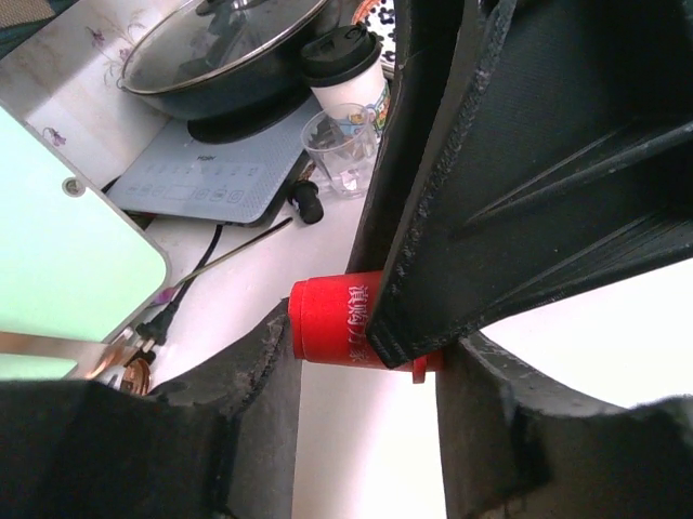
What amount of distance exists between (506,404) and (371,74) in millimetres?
421

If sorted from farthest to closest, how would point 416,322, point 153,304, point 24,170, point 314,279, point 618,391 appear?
1. point 153,304
2. point 24,170
3. point 618,391
4. point 314,279
5. point 416,322

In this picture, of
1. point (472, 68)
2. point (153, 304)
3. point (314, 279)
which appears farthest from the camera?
point (153, 304)

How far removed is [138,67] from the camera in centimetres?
56.4

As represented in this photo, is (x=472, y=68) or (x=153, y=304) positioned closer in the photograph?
(x=472, y=68)

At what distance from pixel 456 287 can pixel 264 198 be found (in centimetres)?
36.8

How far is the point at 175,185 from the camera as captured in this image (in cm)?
51.2

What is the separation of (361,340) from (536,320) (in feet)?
0.791

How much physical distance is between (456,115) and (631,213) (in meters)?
0.045

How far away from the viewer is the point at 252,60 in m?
0.436

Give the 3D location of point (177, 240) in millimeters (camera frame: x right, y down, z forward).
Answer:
(-211, -26, 525)

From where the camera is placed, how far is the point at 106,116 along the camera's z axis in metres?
0.563

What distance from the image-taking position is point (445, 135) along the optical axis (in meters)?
0.083

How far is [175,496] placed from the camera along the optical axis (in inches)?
2.01

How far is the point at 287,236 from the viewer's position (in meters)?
0.463

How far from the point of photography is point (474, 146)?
85mm

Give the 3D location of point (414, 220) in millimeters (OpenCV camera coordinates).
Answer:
(14, -9, 90)

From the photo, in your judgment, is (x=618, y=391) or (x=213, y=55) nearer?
(x=618, y=391)

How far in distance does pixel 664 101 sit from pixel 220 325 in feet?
1.305

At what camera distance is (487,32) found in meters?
0.074

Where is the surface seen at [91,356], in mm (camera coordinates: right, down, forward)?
(-235, 87, 385)

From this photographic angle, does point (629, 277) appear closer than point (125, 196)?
Yes
